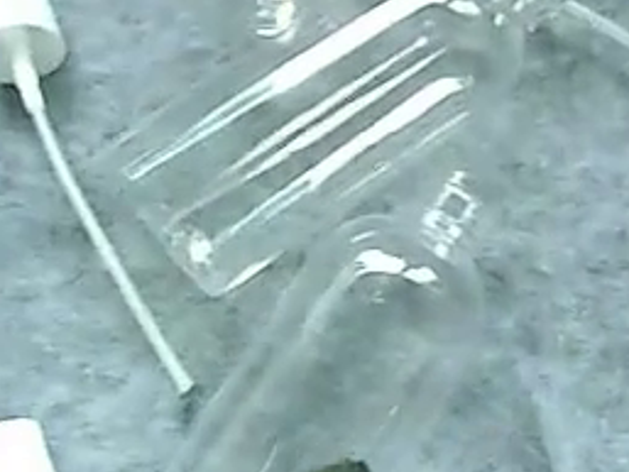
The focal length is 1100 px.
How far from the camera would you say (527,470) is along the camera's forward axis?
0.243 m

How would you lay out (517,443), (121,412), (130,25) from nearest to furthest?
(517,443) → (121,412) → (130,25)

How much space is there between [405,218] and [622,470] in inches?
3.14

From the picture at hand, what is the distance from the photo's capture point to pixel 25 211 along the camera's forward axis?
0.291m

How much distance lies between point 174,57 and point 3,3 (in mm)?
42

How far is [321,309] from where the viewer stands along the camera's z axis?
26.6 cm

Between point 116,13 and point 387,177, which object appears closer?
point 387,177

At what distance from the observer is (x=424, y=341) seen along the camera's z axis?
0.258 m

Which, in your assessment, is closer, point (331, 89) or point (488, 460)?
point (488, 460)

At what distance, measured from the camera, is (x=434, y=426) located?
0.251 meters

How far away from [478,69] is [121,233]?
3.89 inches

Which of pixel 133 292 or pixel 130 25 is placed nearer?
pixel 133 292

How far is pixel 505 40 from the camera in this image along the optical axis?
28.2cm

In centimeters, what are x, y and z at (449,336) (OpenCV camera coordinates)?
(3.1, 2.4, 25.7)

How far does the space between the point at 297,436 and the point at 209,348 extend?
3.1 centimetres

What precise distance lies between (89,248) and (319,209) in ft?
0.190

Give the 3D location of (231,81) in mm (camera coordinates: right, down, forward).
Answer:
(-21, -40, 293)

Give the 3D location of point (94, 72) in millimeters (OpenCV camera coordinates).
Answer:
(-57, -43, 302)

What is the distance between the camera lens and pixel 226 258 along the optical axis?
0.905ft

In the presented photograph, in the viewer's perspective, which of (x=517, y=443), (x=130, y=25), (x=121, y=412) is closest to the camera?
(x=517, y=443)

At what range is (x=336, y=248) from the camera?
27.1 cm

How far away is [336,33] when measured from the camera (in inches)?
11.50

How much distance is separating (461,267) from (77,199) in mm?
96
